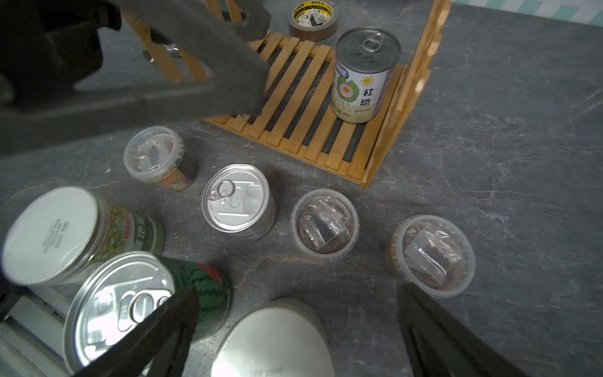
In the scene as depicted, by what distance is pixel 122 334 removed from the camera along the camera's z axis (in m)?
0.142

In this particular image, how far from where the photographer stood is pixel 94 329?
0.144 metres

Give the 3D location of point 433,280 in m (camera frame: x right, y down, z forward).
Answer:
(0.124, 0.083, 0.191)

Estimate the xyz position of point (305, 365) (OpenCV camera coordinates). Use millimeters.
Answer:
(6, 114, 141)

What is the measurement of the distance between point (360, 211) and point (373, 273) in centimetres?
7.2

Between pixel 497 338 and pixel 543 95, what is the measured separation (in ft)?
1.160

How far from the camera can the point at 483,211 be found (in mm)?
271

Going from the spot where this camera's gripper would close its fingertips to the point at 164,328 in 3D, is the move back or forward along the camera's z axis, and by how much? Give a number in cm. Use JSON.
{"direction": "back", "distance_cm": 2.2}

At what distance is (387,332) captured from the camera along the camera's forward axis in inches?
9.01

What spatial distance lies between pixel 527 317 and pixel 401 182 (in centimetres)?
18.2

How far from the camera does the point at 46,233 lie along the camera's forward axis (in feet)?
0.629

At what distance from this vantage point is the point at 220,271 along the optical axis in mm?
248

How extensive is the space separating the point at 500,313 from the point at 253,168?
1.019ft

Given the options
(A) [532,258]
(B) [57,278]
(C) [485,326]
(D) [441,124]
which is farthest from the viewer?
(D) [441,124]

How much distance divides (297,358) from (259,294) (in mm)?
118

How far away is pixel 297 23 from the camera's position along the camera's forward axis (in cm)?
41.8

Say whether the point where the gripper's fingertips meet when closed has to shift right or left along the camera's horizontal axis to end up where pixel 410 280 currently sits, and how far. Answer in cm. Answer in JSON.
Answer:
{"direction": "right", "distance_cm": 10.1}

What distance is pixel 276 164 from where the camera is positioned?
0.318m

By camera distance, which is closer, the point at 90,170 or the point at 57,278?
the point at 57,278

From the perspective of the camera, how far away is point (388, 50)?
0.832ft

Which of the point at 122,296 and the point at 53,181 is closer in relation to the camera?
the point at 122,296

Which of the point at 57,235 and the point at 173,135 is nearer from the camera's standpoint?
the point at 57,235

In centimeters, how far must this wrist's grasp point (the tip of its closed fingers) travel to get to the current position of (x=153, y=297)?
11.8

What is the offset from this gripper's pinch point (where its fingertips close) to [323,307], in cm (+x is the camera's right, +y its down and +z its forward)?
(2.9, 8.3, 14.7)

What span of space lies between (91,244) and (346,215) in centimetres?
24.0

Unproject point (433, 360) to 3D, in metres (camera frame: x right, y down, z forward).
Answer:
(0.051, 0.062, 0.078)

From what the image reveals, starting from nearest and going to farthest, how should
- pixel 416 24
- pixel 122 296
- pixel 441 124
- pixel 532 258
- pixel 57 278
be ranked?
pixel 122 296, pixel 57 278, pixel 532 258, pixel 441 124, pixel 416 24
